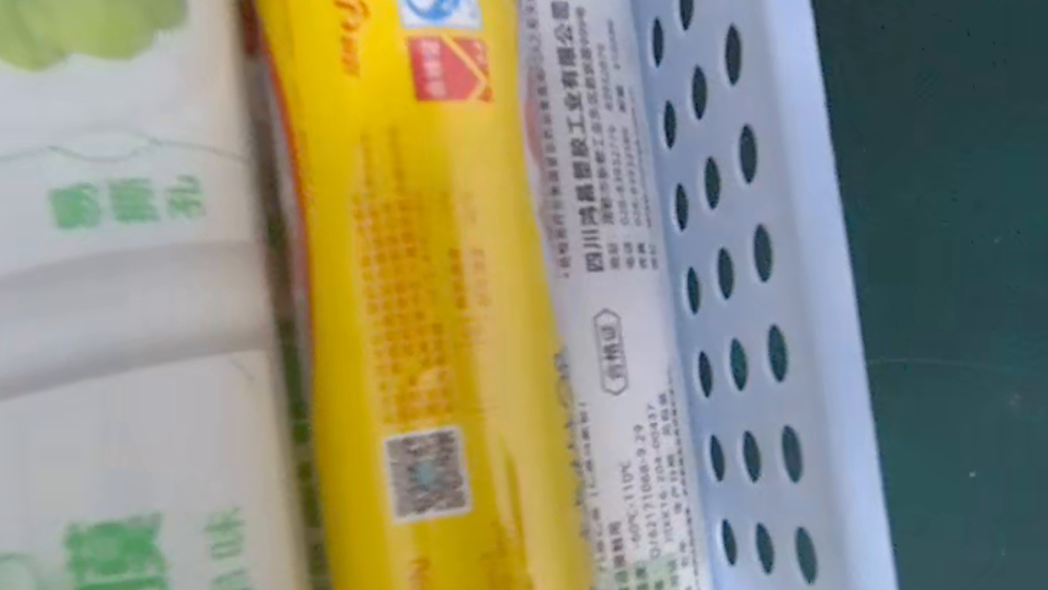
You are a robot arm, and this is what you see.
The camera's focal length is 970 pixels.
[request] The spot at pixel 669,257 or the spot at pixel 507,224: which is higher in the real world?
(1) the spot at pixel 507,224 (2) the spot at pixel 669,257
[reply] 1
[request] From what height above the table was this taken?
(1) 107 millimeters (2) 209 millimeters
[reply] 2
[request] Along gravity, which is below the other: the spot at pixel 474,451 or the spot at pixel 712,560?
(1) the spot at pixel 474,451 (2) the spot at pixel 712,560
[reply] 2
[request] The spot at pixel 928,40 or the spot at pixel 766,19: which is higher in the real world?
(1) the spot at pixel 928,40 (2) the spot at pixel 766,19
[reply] 2
